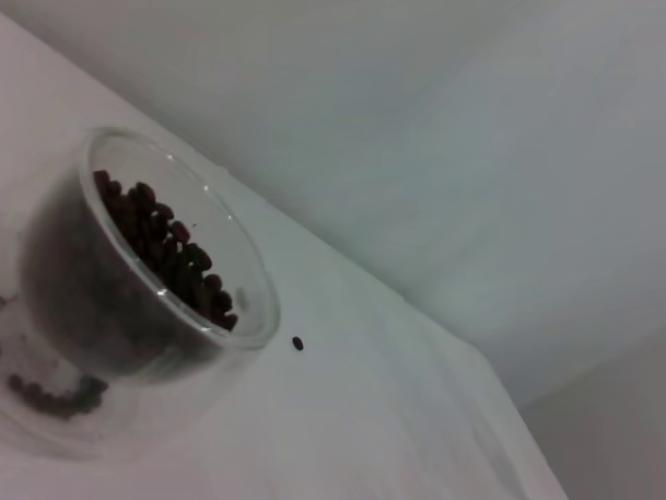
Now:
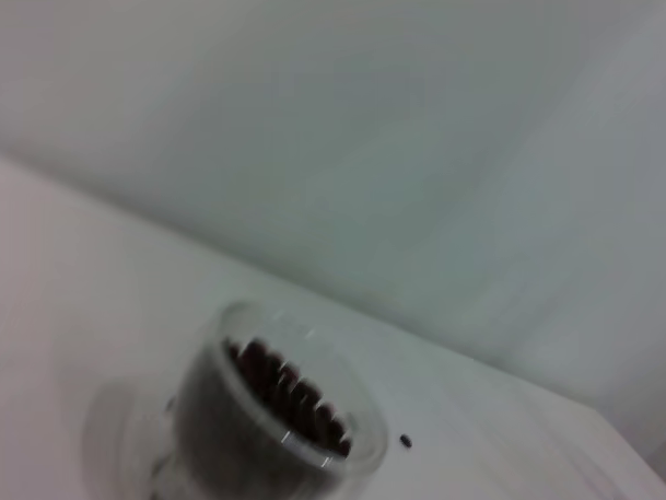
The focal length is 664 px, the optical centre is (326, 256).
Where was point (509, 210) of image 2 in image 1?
[449, 132]
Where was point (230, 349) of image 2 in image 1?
[106, 184]
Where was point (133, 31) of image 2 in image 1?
out of view
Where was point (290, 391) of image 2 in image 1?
[175, 252]
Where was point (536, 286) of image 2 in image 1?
[457, 219]
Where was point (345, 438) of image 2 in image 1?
[231, 313]
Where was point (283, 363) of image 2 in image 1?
[171, 221]
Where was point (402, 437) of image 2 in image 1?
[295, 338]
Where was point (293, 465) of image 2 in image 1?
[161, 326]
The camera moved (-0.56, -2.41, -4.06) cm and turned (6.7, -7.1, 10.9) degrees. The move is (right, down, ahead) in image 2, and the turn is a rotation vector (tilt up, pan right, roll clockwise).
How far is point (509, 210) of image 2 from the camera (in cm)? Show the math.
Same point in image 1: (449, 132)
Lens distortion: small
Corrected for the turn = (449, 132) rotated by (-6.7, 7.1, -10.9) degrees = (514, 179)
Parallax in y = 179 - 210 = -31 px
Pixels from centre = 179 - 256 = -77 px
Depth = (focal length * move down - pixels from centre * move ahead) / parallax = (664 * (-2.41) - (-77) * (-4.06)) / (-31) = (-1600.24 - 312.62) / (-31) = -1912.86 / (-31) = 61.7 cm
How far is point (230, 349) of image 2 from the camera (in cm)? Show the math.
Same point in image 1: (106, 184)
Lens distortion: small
Corrected for the turn = (106, 184) rotated by (-6.7, 7.1, -10.9) degrees = (192, 296)
Parallax in y = 296 - 349 = -53 px
Pixels from centre = 296 - 256 = 40 px
Depth = (focal length * move down - pixels from centre * move ahead) / parallax = (664 * (-2.41) - 40 * (-4.06)) / (-53) = (-1600.24 - (-162.4)) / (-53) = -1437.84 / (-53) = 27.1 cm
